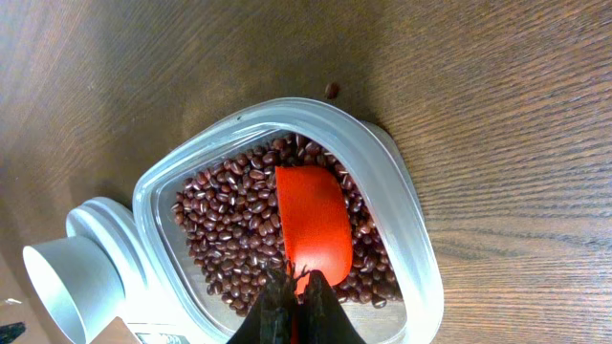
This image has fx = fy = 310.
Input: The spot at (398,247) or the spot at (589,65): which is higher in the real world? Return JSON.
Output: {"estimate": "spot at (398,247)"}
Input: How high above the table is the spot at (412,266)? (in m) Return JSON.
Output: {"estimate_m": 0.074}
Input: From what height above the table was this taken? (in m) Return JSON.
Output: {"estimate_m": 0.159}
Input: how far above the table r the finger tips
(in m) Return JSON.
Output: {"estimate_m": 0.095}
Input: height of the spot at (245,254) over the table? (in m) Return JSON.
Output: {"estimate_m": 0.051}
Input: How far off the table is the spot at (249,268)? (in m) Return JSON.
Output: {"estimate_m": 0.051}
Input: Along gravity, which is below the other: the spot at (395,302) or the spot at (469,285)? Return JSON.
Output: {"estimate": "spot at (469,285)"}
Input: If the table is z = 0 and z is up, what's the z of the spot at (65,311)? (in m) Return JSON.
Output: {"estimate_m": 0.074}
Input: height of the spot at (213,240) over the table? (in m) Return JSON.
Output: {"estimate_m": 0.052}
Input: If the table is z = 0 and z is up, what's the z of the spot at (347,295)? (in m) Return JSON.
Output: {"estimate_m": 0.043}
